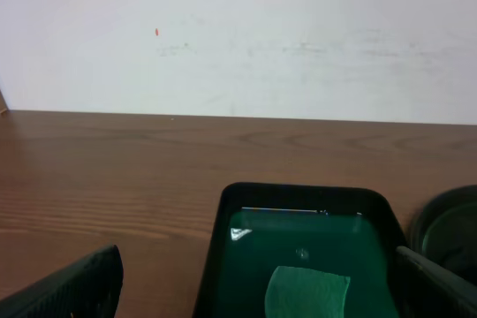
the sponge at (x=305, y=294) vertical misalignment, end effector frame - 5.1 in down.
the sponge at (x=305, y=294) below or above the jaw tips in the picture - Below.
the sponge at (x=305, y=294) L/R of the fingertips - Right.
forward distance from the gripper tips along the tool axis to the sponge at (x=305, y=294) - 3.5 in.
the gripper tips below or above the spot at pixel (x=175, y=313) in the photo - Above.
